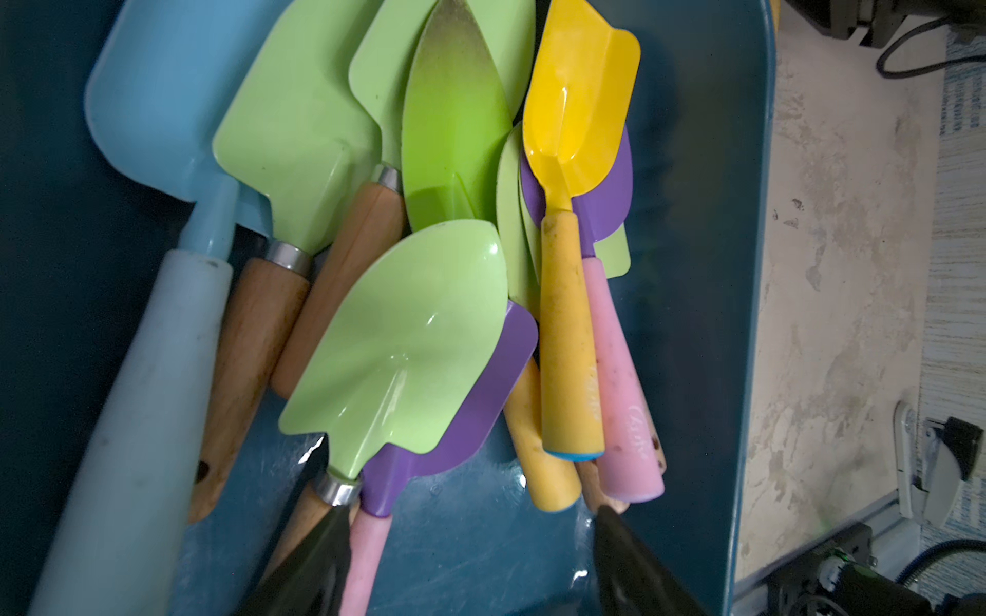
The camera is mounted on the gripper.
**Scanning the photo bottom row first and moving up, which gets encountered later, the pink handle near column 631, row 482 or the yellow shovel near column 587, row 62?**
the yellow shovel

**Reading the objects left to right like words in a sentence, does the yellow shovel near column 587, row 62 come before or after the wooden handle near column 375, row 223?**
after

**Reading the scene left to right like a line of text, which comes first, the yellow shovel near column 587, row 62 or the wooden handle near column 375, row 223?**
the wooden handle

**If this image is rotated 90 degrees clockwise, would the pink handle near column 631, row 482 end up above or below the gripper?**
below

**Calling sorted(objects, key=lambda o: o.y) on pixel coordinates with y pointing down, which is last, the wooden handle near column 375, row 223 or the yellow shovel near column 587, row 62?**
the wooden handle

